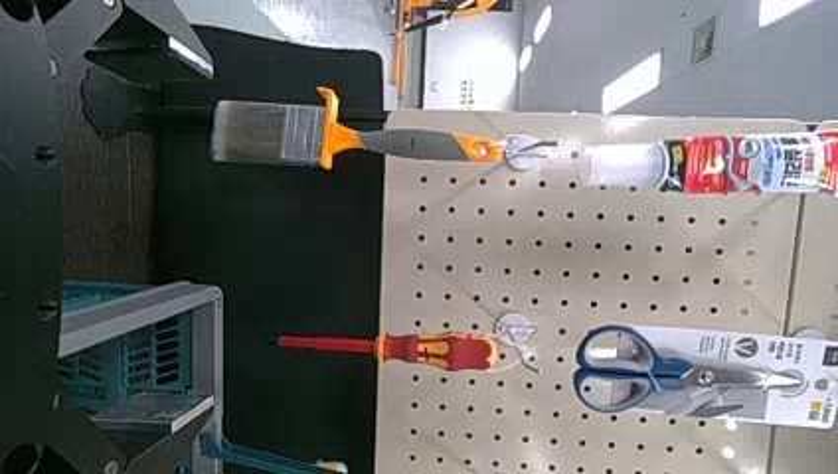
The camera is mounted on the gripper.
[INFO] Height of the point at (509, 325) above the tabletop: 22 millimetres.
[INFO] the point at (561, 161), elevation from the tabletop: 25 millimetres.
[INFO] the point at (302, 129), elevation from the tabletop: 106 millimetres.
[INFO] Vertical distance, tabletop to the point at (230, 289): 0 millimetres.
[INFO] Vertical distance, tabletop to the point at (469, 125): 25 millimetres.
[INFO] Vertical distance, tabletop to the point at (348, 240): 0 millimetres.
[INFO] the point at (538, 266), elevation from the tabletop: 22 millimetres.
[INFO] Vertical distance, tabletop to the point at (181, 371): 130 millimetres.
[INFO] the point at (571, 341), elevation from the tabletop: 21 millimetres.
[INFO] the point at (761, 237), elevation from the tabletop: 28 millimetres.
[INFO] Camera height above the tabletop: 449 millimetres.
